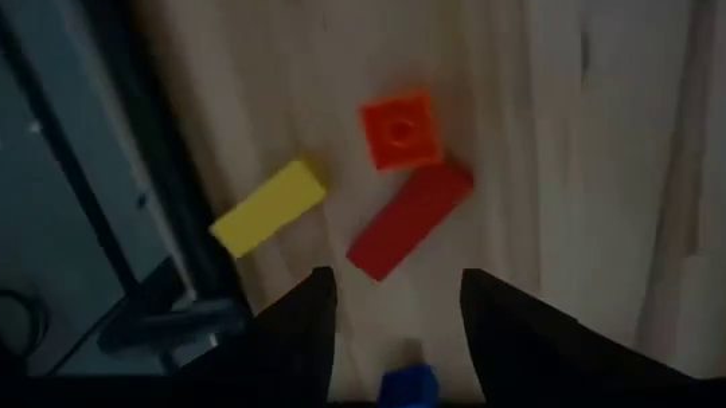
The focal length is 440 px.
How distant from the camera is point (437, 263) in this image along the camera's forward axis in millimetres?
239

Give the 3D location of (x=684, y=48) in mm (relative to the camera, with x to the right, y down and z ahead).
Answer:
(129, -62, 172)

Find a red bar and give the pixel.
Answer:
(409,219)

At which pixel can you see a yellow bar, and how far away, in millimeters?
[269,208], 230 millimeters

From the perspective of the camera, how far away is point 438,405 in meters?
0.277

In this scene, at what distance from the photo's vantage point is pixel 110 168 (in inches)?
52.49

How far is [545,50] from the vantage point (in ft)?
0.602

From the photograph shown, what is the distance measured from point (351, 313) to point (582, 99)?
0.172m

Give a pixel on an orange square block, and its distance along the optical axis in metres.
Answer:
[401,128], 0.190 metres

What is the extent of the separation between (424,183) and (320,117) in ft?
0.202

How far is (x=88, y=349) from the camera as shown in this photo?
1751mm

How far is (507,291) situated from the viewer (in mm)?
89

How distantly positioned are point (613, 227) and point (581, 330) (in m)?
0.163

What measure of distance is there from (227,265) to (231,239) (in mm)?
26

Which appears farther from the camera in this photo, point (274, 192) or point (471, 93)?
point (274, 192)

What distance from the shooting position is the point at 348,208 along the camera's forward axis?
237 millimetres

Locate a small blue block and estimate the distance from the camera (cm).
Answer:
[405, 396], 25.8 cm

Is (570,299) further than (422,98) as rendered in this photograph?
Yes

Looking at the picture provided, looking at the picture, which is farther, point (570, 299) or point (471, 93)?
point (570, 299)

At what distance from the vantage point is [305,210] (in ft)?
0.743

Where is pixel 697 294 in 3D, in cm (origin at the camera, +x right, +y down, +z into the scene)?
(16.9, 4.6, 21.4)
